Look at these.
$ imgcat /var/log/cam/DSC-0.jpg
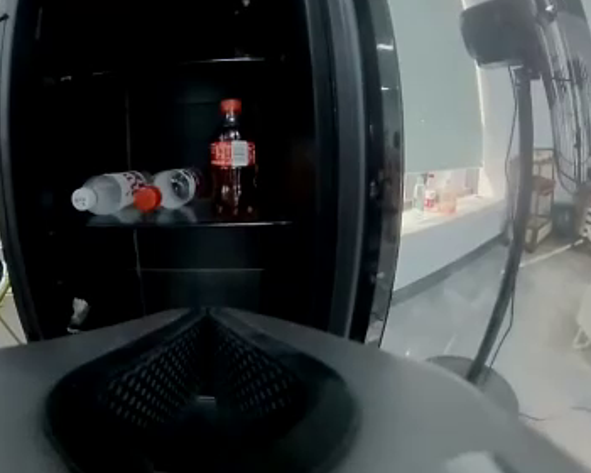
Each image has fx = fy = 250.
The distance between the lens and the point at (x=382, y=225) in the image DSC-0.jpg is 0.197m.
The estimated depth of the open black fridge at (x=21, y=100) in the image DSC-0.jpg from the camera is 0.146m.
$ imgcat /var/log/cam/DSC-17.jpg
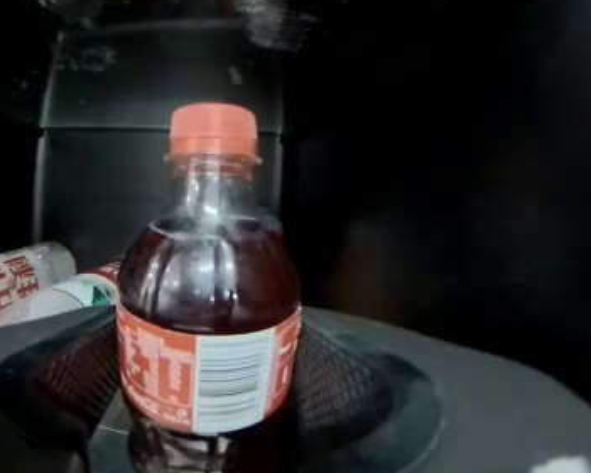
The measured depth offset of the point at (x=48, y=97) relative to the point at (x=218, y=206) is 0.103m.
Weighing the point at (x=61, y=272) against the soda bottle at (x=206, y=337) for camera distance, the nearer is the soda bottle at (x=206, y=337).
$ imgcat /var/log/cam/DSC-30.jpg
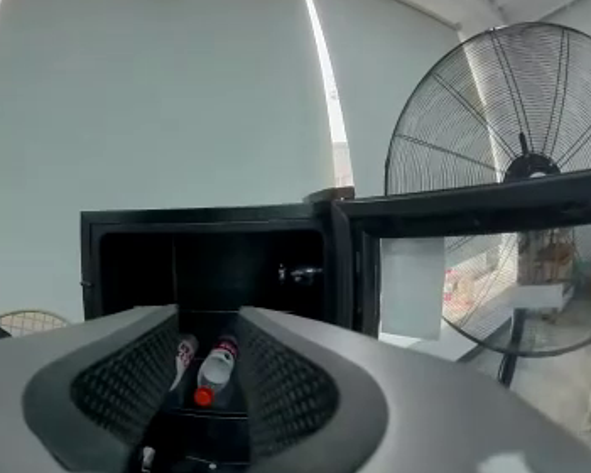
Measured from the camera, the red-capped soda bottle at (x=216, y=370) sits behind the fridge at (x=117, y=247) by 0.191m.
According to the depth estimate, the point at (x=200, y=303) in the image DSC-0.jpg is 0.536m from the camera.
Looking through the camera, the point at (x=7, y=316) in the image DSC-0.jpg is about 0.466m away.
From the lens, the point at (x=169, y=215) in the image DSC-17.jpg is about 0.071m away.
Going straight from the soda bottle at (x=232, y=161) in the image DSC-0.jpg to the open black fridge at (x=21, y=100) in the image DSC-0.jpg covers 0.279m.
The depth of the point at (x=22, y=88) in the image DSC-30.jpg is 0.536m.
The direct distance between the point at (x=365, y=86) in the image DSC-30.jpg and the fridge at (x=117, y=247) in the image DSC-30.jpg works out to 1.427m.
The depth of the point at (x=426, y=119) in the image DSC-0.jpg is 1.417m.
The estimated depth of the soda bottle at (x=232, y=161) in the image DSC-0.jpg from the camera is 0.318m.
